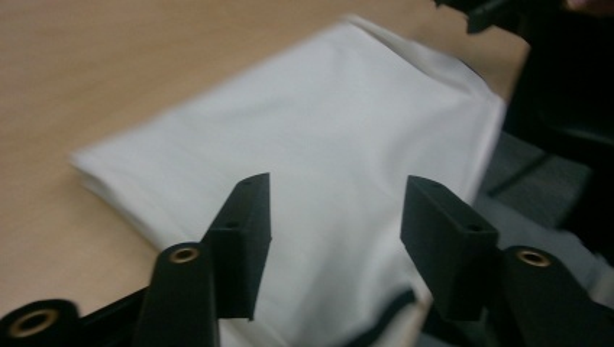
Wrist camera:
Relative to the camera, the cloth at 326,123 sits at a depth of 0.25 meters.
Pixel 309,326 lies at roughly 0.15 meters from the camera.
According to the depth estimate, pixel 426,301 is 0.17 meters from the camera.
